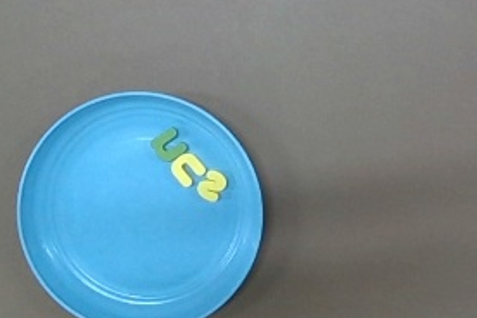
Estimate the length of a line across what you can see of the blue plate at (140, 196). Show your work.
True span ≈ 19.7 cm
Opposite edges: (18, 213), (261, 213)
Span in the image = 261 - 18 = 243 px
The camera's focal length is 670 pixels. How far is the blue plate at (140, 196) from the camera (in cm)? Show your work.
Distance from the camera = focal length × true span / span in the image = 670 × 19.7 / 243 = 54.3 cm
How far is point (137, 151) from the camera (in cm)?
55.2
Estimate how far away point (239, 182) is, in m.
0.548
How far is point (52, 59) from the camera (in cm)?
55.6
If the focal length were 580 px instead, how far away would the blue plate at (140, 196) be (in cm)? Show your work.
Distance from the camera = focal length × true span / span in the image = 580 × 19.7 / 243 = 47.0 cm
